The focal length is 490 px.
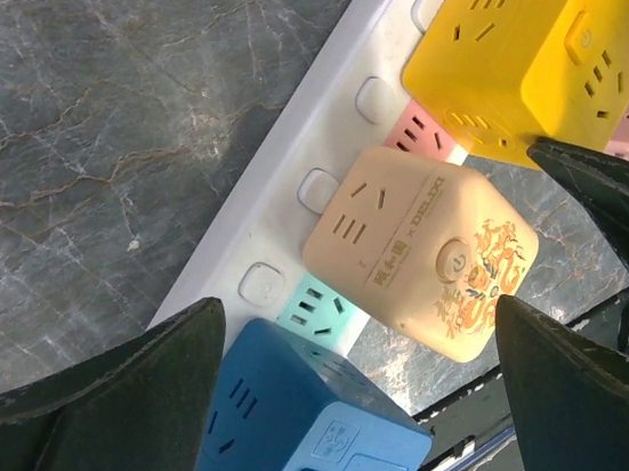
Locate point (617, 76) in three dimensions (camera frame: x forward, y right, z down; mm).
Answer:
(167, 109, -57)

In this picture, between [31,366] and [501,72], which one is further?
[31,366]

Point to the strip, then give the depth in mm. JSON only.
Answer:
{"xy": [249, 216], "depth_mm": 182}

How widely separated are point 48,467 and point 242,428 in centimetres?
9.6

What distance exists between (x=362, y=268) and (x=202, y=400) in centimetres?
6.3

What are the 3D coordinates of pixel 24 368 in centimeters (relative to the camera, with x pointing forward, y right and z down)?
(18.7, -10.4, 4.8)

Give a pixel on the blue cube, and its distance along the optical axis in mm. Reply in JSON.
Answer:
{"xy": [295, 427], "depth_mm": 145}

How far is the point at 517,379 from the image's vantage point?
122 millimetres

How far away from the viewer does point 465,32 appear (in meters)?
0.174

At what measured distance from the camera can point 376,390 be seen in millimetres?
191

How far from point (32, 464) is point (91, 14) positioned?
0.480ft

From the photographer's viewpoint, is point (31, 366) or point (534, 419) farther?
point (31, 366)

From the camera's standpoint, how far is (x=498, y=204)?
0.507 ft

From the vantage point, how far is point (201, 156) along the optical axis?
0.644ft

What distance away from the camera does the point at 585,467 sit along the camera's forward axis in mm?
84

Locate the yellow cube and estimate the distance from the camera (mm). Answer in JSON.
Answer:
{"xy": [529, 56], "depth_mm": 148}

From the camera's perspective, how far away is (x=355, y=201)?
0.177 meters

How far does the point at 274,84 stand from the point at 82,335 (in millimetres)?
122

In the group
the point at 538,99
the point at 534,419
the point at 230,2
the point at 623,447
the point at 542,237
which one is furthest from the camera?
the point at 542,237

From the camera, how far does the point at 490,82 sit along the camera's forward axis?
15.6 centimetres

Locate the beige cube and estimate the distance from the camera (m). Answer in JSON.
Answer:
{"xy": [420, 250], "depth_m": 0.147}
